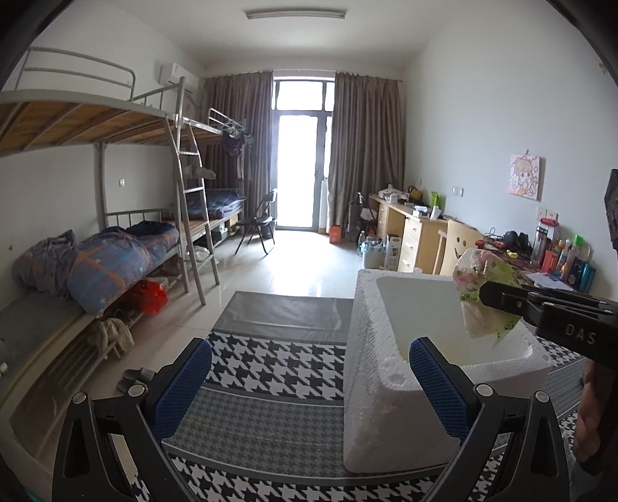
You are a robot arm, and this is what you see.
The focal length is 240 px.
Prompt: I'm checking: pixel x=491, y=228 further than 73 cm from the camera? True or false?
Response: True.

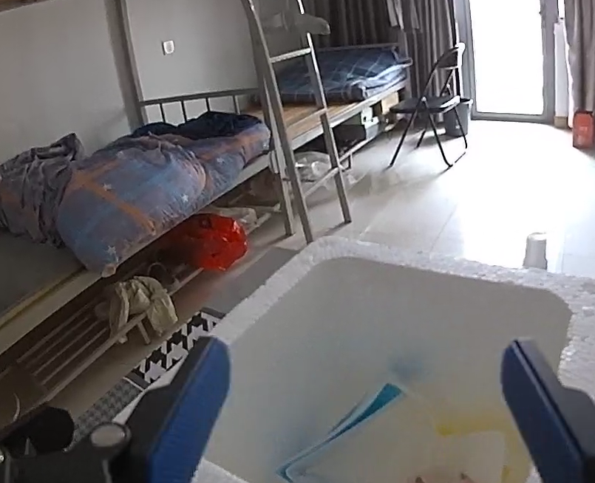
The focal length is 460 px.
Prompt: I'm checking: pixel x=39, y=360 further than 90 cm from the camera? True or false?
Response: True.

